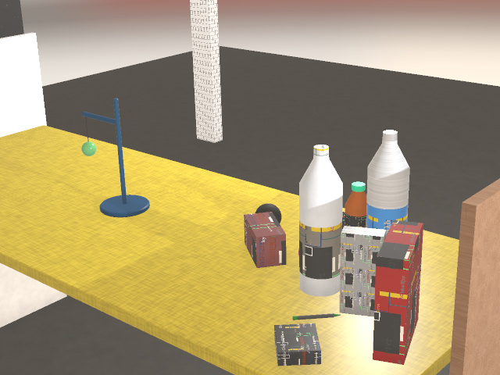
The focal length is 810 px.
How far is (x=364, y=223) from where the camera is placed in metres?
1.817

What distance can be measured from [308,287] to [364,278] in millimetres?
151

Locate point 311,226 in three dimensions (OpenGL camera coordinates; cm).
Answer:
(12.3, -7.8, -162.2)

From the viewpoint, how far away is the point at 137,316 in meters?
1.617

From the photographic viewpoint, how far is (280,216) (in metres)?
1.972

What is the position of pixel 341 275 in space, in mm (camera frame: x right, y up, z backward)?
(177, -171, -1577)

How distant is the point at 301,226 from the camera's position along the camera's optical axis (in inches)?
64.85

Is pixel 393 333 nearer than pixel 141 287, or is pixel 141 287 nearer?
pixel 393 333

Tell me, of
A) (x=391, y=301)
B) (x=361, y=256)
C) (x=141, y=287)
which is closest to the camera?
(x=391, y=301)

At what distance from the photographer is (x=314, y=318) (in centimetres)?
158.6

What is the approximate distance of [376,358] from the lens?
4.740ft

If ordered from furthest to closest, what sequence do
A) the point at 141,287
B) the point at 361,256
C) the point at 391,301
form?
1. the point at 141,287
2. the point at 361,256
3. the point at 391,301

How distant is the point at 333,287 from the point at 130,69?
5624 millimetres

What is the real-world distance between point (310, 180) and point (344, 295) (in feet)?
0.773

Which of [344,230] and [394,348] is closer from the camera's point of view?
[394,348]

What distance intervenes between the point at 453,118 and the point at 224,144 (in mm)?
1573

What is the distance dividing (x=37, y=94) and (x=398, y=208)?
1.625m

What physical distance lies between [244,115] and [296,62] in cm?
170.9

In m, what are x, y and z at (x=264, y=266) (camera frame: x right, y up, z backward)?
(0.032, -0.177, -1.804)

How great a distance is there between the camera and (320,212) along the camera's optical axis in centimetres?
160.5

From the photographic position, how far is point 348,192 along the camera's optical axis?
414.7 cm

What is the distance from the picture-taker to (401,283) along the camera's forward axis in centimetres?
137.7

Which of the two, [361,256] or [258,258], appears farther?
[258,258]
